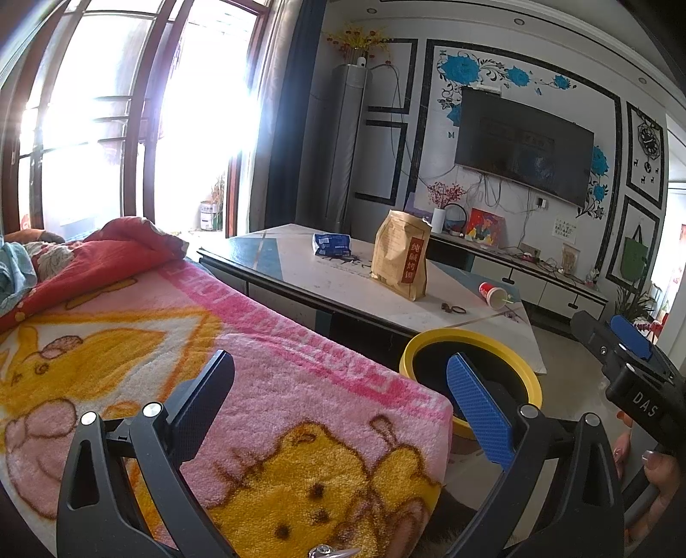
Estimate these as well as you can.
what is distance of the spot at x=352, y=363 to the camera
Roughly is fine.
Maybe 31 cm.
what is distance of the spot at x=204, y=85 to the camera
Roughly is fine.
Maybe 164 cm.
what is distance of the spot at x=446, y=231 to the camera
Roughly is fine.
Maybe 204 cm.
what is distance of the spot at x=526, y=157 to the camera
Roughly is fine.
Maybe 158 cm.
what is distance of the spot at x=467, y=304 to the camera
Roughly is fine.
Maybe 84 cm.
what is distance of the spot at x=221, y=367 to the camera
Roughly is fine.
Maybe 9 cm.
